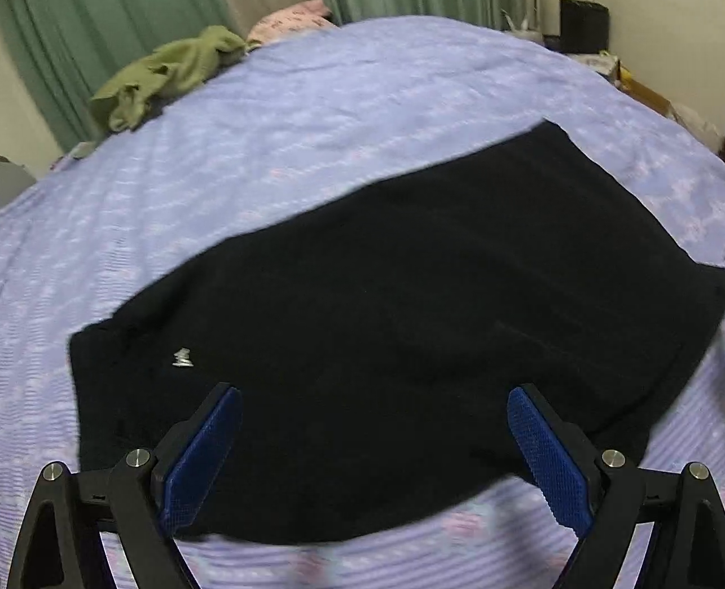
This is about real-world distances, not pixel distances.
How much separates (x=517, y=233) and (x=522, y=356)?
9.9cm

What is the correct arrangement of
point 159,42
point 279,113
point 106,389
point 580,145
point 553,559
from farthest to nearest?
point 159,42 → point 279,113 → point 580,145 → point 106,389 → point 553,559

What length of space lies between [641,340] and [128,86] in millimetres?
1307

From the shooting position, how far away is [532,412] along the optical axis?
0.086 meters

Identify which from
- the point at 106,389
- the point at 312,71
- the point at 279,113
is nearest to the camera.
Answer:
the point at 106,389

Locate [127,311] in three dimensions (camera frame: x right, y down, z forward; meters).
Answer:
(-0.212, 0.016, 0.260)

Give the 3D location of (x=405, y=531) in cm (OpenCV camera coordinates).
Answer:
(2.1, 12.1, 14.6)

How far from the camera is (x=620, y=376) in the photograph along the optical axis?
0.152 m

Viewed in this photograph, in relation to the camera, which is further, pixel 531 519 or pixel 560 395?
pixel 560 395

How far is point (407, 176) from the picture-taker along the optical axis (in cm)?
29.8

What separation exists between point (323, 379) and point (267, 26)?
1.715 m

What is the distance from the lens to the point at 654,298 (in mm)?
172

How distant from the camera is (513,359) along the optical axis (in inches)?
6.99

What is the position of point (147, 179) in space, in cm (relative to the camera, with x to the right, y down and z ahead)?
(-33.6, -17.7, 44.3)

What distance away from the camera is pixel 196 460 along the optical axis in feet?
0.236

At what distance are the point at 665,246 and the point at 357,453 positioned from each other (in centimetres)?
27.2

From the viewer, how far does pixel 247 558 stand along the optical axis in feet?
0.480

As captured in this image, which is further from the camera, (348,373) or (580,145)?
(580,145)

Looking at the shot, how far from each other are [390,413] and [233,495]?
0.331 ft

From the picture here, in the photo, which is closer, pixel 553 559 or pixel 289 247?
pixel 553 559

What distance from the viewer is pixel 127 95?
2.595ft

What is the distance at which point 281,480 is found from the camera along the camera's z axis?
0.162 m

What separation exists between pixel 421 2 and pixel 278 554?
89.66 inches
